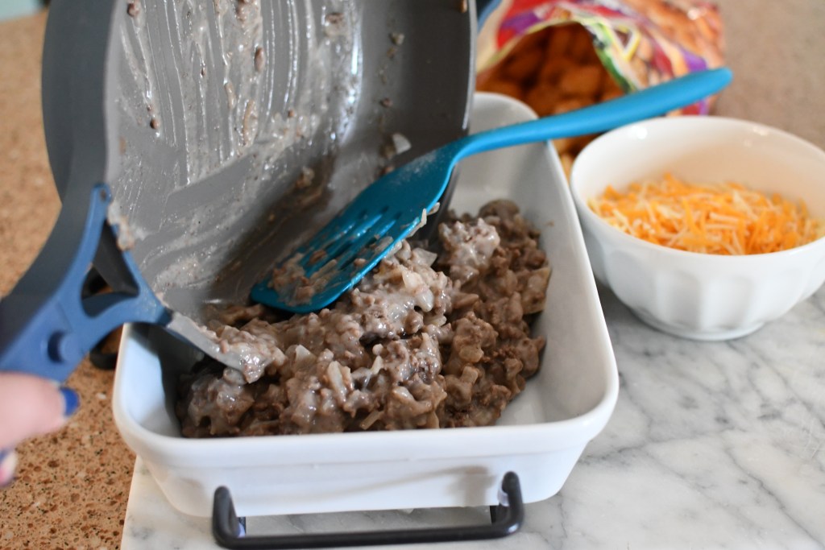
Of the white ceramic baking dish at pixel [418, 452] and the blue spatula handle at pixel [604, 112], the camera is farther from the blue spatula handle.
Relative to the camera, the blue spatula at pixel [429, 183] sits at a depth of 58 cm.
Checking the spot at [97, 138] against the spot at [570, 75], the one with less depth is the spot at [97, 138].
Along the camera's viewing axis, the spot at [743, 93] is 83 cm out.
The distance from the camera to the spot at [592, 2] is 73 cm.
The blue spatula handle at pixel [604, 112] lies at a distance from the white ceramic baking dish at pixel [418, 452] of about 26 cm.
